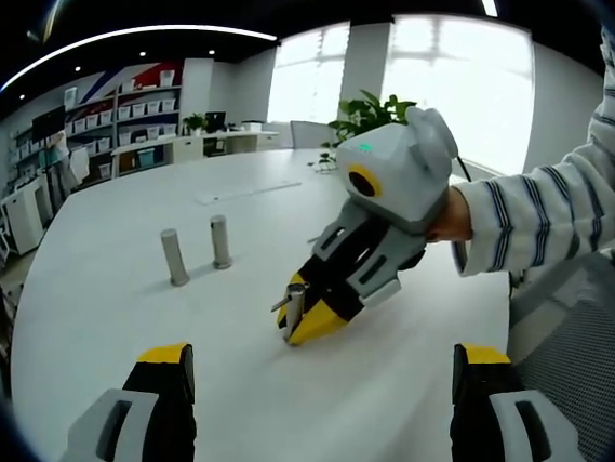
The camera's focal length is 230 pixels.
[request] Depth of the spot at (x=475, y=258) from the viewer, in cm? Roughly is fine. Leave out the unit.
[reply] 17
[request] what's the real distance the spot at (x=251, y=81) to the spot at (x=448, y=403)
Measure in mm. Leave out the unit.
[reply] 5313
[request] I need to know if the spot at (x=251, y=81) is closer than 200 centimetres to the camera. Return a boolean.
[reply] false
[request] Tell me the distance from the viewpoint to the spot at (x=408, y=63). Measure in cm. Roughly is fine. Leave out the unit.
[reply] 195
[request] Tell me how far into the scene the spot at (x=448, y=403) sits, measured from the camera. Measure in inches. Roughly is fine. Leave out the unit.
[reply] 5
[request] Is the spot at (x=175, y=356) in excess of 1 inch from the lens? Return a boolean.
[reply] true
